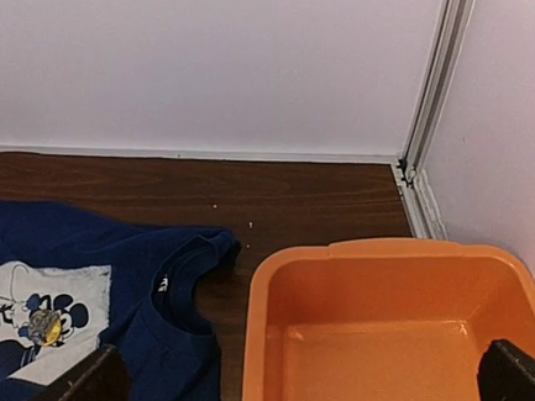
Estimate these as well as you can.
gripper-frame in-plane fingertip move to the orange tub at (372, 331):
3 in right and 11 in down
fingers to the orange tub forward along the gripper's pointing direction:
10 in
